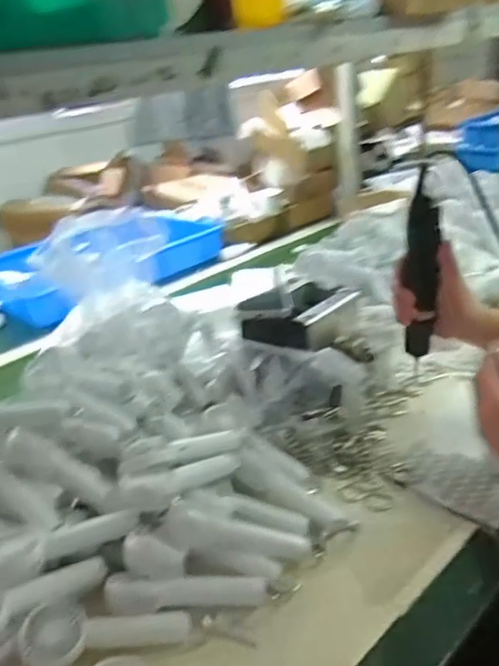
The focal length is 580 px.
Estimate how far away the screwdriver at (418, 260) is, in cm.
70.8
